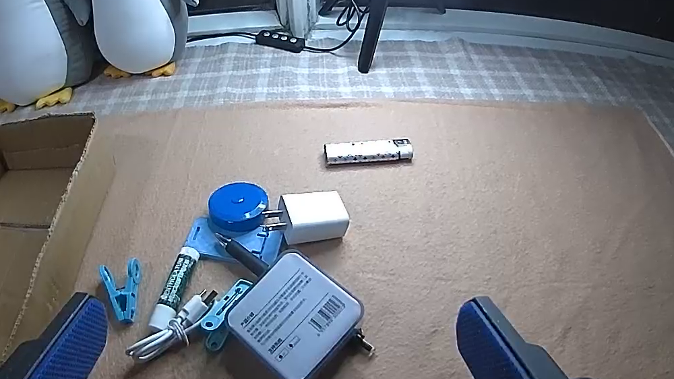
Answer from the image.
Is the breadth of the round blue tape measure at (234, 207) smaller than 0.08 meters? Answer: Yes
Which one is more distant from the lens: the glue stick at (185, 261) or the blue clip at (216, 322)? Answer: The glue stick lies farther out.
So how far is the glue stick at (185, 261) from the blue clip at (216, 322)? Answer: About 0.064 meters apart.
